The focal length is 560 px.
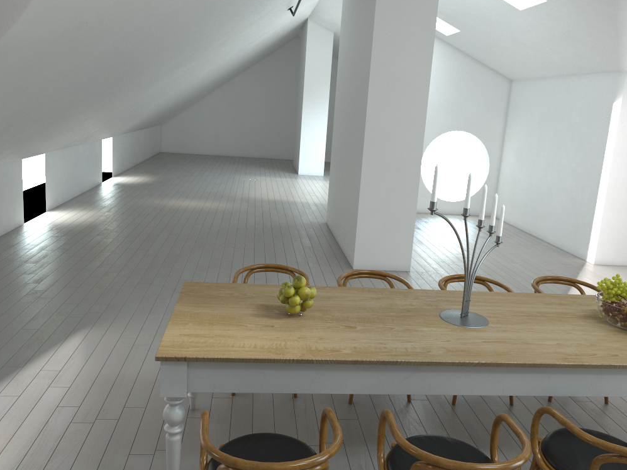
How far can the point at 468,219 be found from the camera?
1049 cm

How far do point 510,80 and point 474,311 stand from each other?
8.42m

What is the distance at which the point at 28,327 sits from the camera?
177 inches

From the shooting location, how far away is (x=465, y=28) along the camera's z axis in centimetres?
881

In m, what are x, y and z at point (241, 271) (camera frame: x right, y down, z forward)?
(-0.51, 0.26, 3.96)

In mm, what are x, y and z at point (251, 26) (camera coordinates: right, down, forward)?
(-1034, -3503, 9242)

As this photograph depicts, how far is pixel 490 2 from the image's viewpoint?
721 cm

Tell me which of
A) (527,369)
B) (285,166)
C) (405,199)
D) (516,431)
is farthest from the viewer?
(285,166)

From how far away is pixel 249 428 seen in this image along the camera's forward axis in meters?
3.34

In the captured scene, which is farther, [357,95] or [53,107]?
[357,95]

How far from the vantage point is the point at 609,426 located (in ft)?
11.9

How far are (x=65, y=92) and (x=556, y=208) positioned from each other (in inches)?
281

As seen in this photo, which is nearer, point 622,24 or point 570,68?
point 622,24

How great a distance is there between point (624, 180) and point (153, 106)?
29.2 feet

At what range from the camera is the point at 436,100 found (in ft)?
34.0

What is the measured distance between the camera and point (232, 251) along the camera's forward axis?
23.3 feet

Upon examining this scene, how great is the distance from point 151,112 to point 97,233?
5951 mm

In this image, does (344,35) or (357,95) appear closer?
(357,95)

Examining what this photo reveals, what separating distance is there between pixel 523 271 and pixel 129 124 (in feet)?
29.1

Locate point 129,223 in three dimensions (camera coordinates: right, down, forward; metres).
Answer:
(-2.71, -0.17, 8.24)

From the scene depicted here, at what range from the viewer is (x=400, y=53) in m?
6.19

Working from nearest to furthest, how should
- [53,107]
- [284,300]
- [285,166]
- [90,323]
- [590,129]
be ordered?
[284,300], [90,323], [53,107], [590,129], [285,166]

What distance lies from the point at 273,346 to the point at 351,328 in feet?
1.50
